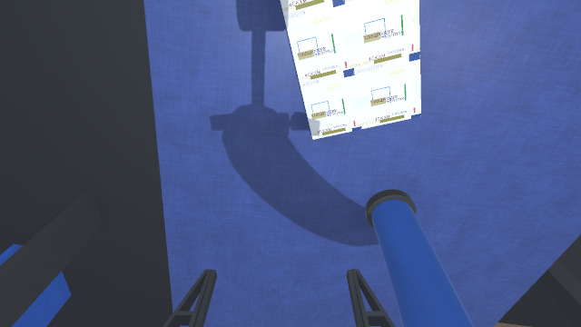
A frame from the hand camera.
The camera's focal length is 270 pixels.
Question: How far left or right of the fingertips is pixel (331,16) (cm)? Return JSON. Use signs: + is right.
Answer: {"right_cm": 5.3}

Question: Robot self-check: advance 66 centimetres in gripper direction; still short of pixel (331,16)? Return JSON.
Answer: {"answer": false}

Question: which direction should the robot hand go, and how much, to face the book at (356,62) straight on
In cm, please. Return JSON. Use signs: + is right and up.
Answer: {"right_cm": 8.9, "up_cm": 4.1}

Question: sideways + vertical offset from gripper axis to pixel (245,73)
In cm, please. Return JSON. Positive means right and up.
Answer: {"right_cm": -6.5, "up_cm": 1.8}

